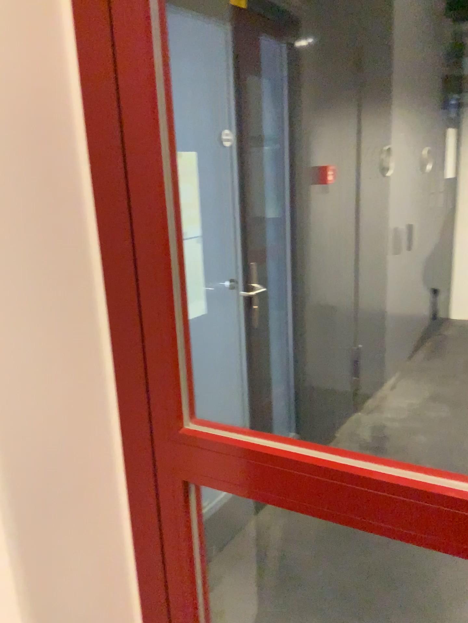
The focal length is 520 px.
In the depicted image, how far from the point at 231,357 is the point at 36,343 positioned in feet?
2.80

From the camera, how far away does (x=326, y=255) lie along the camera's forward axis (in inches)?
105

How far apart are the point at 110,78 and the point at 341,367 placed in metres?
2.31

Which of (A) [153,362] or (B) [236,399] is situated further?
(B) [236,399]

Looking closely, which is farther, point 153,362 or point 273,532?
point 273,532

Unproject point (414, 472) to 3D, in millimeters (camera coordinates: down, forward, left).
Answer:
(233, 720, -252)

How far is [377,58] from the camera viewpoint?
119 inches

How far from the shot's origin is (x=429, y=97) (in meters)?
3.60

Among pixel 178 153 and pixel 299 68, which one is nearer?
pixel 178 153

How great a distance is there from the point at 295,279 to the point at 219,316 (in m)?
1.29

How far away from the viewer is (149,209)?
794 millimetres

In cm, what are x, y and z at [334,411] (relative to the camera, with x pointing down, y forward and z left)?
(60, 291, -57)

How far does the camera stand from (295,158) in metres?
2.52

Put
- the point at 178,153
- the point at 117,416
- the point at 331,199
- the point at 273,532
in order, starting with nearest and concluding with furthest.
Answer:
the point at 117,416
the point at 178,153
the point at 273,532
the point at 331,199

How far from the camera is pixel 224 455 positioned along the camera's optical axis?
2.76ft

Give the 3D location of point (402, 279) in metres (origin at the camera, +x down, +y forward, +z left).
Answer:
(-0.17, 3.62, -1.19)

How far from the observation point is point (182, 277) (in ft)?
2.85

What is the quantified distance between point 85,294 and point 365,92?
2.69 meters

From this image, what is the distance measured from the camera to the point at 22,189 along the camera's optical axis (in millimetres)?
726

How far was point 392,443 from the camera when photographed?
9.54 feet

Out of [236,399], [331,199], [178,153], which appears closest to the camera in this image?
[178,153]

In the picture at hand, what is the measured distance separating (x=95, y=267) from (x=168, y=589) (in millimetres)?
626

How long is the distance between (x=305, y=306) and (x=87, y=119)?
207 cm
